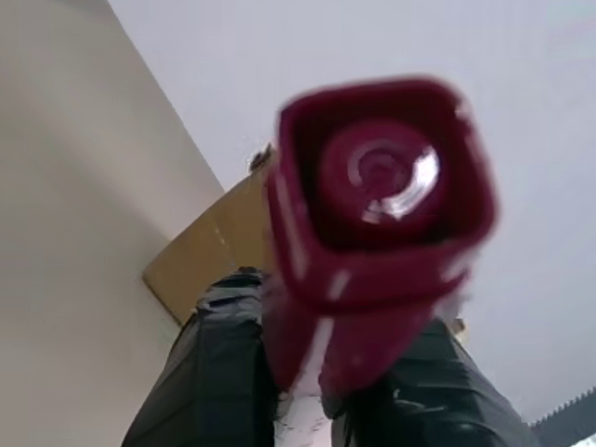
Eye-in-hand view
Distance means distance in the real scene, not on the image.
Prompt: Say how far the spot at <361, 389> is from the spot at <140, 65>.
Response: 71.9 cm

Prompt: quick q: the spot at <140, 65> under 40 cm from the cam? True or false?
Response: False

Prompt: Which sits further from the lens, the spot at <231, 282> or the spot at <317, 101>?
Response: The spot at <231, 282>

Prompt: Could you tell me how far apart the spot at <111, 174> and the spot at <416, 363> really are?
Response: 41.8 cm

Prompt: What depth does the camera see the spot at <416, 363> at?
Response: 6.8 cm

